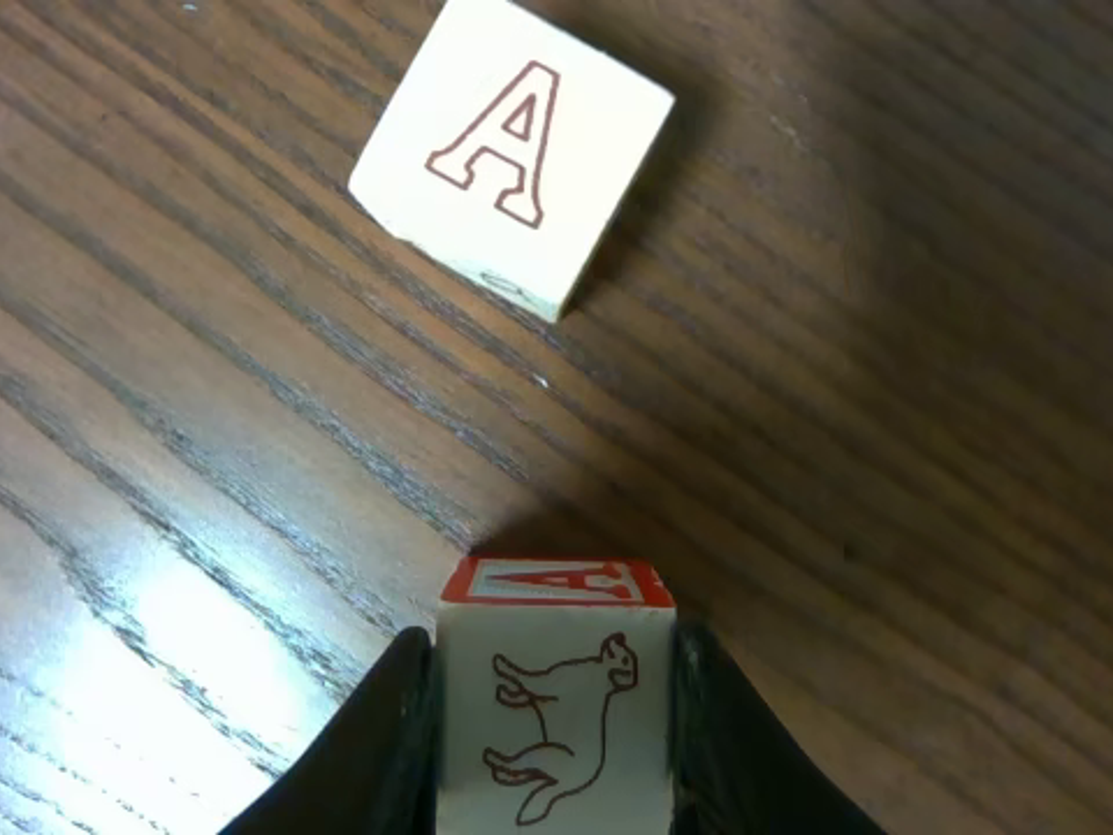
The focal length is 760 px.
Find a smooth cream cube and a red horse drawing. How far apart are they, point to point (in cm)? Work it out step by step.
Smooth cream cube: at (518, 126), depth ≈ 9.1 cm
Red horse drawing: at (559, 764), depth ≈ 8.6 cm
Difference in the image plane ≈ 7.5 cm
Depth difference = 9.1 - 8.6 = 0.5 cm
Total distance = √(difference in the image plane² + depth difference²) = √(7.5² + 0.5²) = 7.5 cm
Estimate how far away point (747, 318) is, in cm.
12.3
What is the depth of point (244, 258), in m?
0.121
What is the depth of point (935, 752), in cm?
12.4
